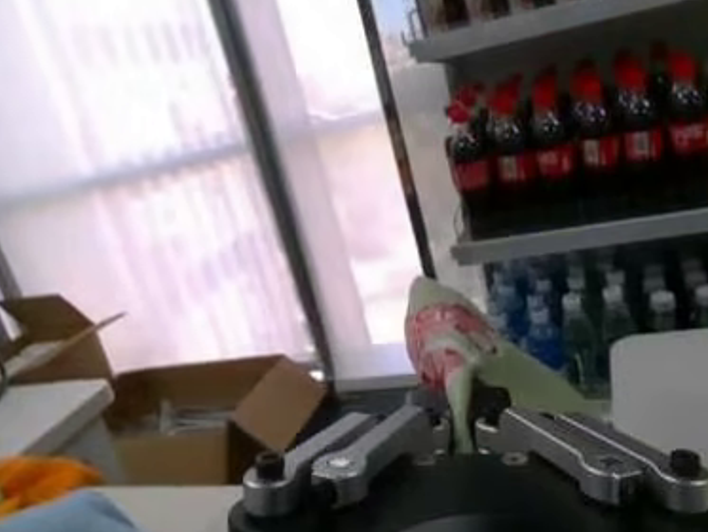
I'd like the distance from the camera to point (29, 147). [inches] 86.3 in.
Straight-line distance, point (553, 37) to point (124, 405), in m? 1.908 m.
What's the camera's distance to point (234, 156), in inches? 77.5 in.
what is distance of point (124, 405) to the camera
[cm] 233.8 cm.
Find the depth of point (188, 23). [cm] 185.6 cm.
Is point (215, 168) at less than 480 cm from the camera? Yes.
